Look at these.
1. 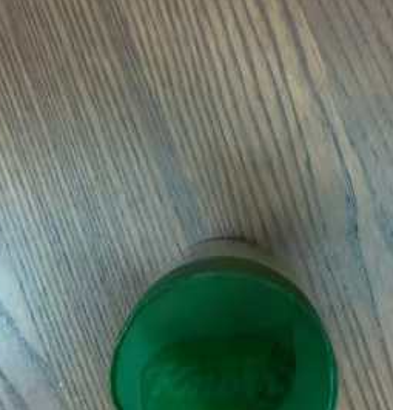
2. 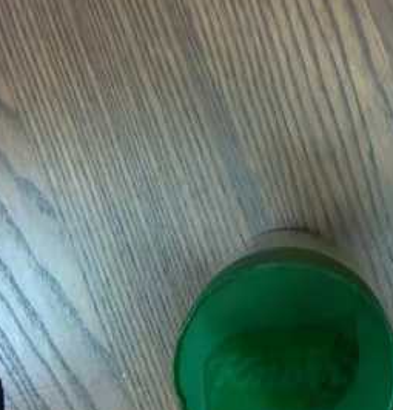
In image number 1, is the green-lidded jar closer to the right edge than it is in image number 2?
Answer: No.
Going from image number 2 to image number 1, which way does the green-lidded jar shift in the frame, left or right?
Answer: Left.
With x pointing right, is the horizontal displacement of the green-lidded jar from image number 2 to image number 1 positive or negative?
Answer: Negative.
